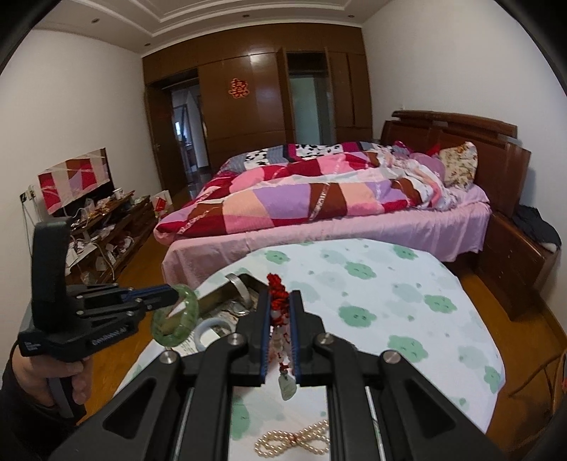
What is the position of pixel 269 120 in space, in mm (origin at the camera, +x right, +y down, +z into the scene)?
(-101, -1830, 2909)

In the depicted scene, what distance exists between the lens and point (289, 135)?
9.679ft

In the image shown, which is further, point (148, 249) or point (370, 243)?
point (148, 249)

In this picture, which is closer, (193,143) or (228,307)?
(228,307)

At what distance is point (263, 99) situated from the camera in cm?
272.3

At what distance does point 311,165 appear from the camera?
3.956ft

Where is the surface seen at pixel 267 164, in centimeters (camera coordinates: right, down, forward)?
(-7.9, -64.7, 172.4)

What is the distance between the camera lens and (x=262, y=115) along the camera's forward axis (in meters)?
2.859

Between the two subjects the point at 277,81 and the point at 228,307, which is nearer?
the point at 228,307

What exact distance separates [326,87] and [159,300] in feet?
12.152

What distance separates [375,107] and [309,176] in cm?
270.2

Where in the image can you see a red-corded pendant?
(288,386)

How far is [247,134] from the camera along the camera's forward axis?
2997 millimetres

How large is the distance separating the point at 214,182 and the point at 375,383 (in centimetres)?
158.8

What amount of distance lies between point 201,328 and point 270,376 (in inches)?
5.63

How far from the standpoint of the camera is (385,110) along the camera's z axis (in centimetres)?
243.4

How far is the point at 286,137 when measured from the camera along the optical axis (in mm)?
3043

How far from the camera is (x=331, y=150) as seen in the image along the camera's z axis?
2002mm
